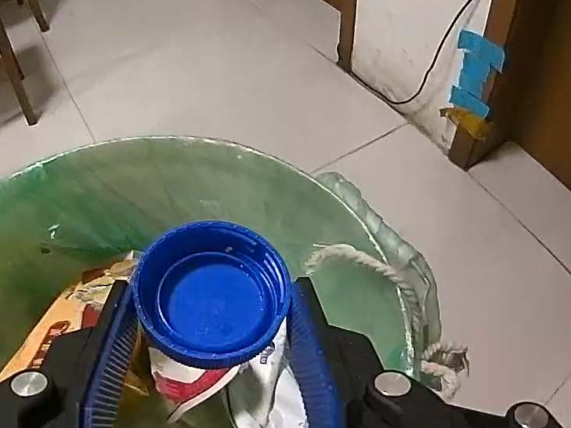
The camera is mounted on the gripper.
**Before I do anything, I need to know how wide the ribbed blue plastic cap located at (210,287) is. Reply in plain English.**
The ribbed blue plastic cap located at (210,287) is approximately 4.0 centimetres in width.

